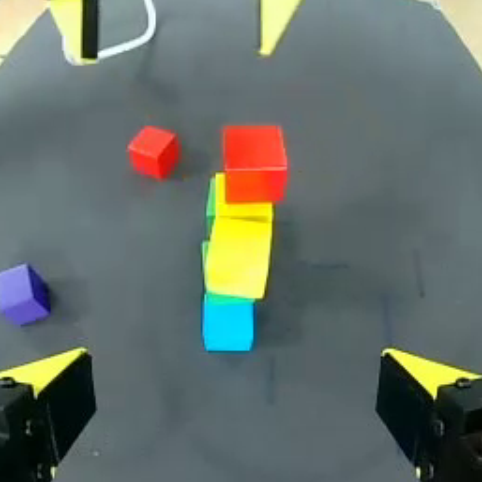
the yellow cube near column 241, row 244/the blue cube near column 227, row 319 farther from lens = the blue cube
estimated width of the yellow cube near column 241, row 244 = 29 mm
the red cube near column 257, row 160 width estimate = 29 mm
